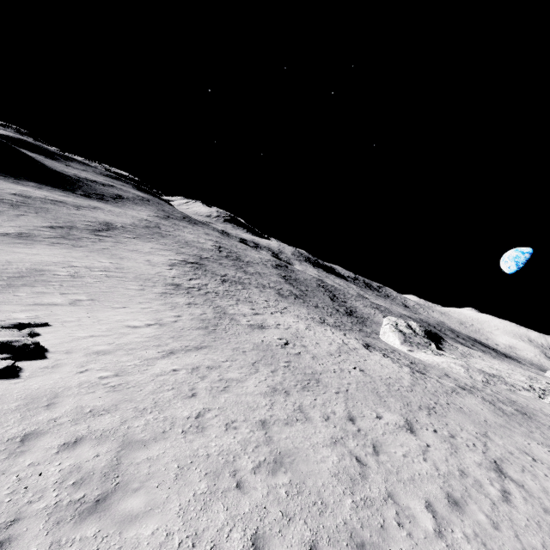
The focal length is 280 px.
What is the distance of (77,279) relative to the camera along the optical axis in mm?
25234

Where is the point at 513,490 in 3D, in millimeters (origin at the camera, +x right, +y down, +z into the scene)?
(8021, 7241, 9250)

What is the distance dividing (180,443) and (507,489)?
10.8m

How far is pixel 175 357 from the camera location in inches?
513

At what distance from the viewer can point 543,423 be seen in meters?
19.3

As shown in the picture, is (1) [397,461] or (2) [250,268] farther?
(2) [250,268]

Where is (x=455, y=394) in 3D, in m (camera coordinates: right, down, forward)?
(13.56, 8.92, 20.61)

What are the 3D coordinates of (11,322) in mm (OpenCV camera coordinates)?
(-12534, 2270, 13086)

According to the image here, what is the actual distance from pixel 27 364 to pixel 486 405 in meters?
27.0

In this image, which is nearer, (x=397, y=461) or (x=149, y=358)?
(x=397, y=461)

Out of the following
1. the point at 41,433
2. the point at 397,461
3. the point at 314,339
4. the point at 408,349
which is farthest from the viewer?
the point at 408,349

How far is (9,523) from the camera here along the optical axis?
15.4ft

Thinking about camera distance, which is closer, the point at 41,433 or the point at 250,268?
the point at 41,433

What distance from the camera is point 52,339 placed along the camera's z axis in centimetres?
1263

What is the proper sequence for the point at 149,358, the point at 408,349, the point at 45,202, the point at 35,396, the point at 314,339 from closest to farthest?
the point at 35,396
the point at 149,358
the point at 314,339
the point at 408,349
the point at 45,202

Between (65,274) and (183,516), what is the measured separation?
91.0ft

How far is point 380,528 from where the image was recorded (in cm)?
627

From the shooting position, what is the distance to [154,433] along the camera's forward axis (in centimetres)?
758

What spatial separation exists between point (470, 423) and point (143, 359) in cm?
1705

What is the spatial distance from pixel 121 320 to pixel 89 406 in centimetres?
1002

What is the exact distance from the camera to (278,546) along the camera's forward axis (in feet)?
17.3

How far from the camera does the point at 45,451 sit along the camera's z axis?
628 cm

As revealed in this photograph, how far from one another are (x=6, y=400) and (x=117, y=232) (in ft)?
176
